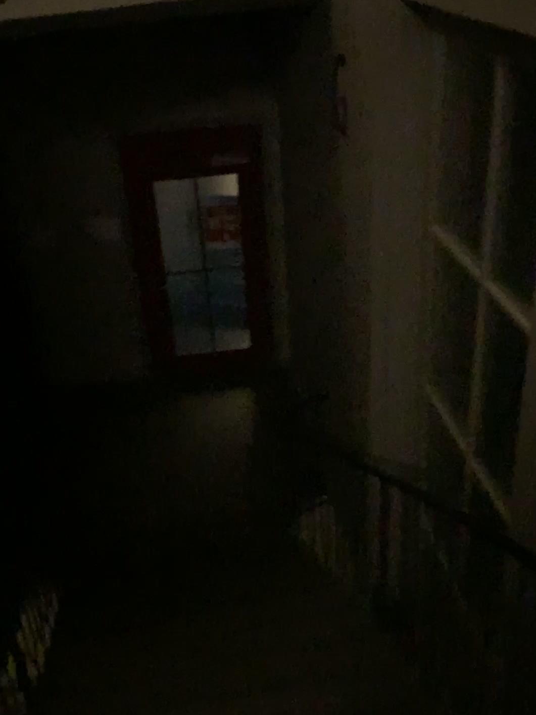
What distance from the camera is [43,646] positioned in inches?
157

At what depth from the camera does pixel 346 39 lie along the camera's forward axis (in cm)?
382

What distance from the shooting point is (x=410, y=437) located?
432 cm

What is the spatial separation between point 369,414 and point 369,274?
881 millimetres

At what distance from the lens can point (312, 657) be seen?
11.4ft

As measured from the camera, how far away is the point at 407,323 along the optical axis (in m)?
4.00

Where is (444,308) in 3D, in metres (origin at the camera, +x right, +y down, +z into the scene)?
(0.79, -0.22, 3.58)

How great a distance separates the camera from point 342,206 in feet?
14.3

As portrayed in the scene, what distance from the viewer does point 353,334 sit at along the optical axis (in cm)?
462

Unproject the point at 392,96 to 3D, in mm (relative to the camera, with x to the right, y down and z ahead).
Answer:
(554, -1165, 3593)

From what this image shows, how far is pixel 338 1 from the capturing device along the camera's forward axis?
3.78 metres

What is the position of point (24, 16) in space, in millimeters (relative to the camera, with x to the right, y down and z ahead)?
(-1191, -1667, 3934)

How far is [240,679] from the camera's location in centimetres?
335
